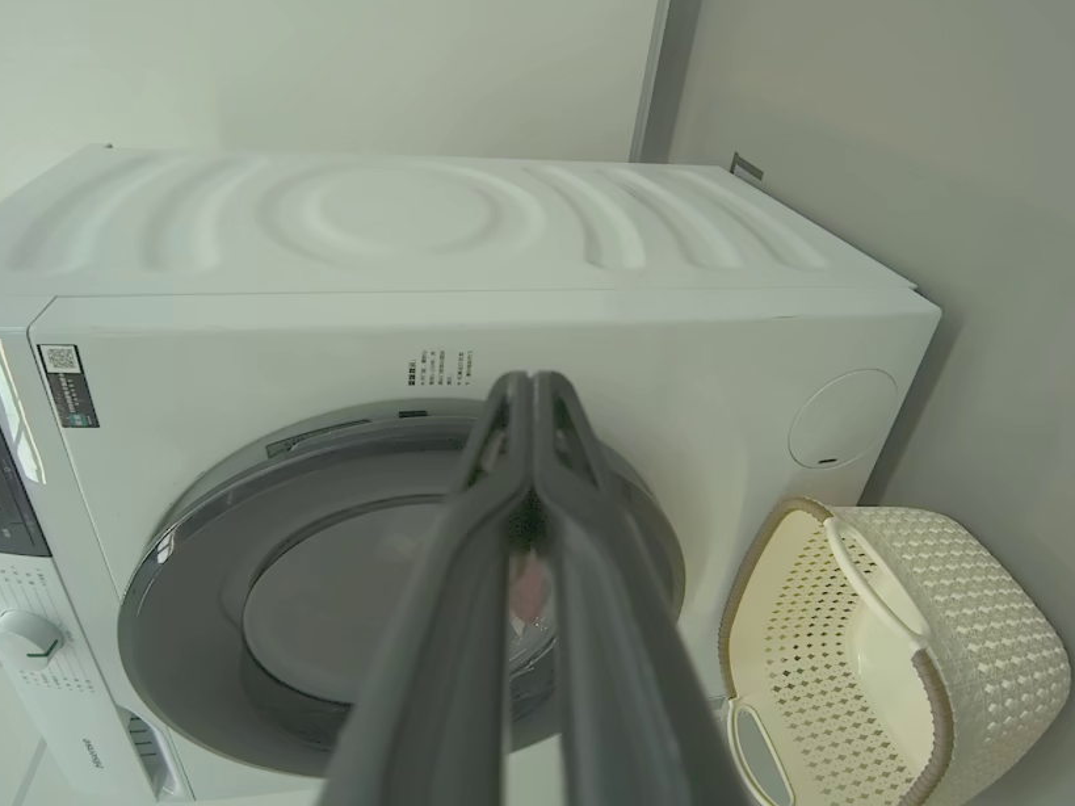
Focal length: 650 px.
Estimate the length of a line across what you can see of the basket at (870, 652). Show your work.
Actual size ≈ 28.1 cm
Endpoints: (721, 652), (1066, 652)
Size in the image = 1066 - 721 = 345 px
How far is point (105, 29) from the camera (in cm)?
77.4
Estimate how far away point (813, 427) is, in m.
0.524
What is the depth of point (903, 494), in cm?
57.8
